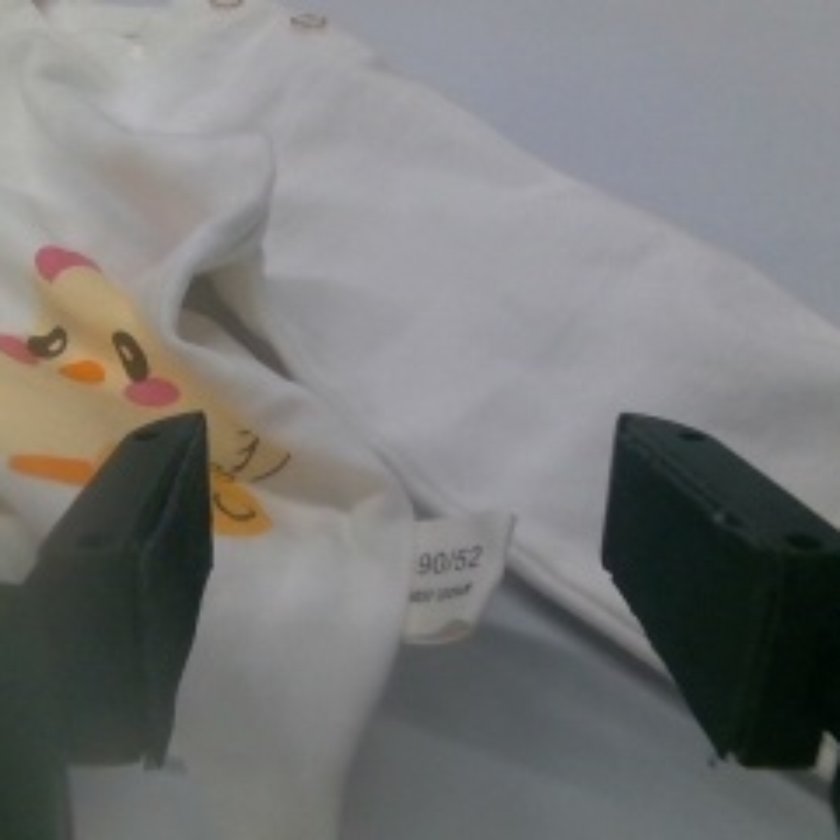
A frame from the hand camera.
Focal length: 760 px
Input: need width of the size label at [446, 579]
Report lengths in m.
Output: 0.014
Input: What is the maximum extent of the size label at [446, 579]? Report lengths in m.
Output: 0.022
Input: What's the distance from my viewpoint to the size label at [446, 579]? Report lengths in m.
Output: 0.127
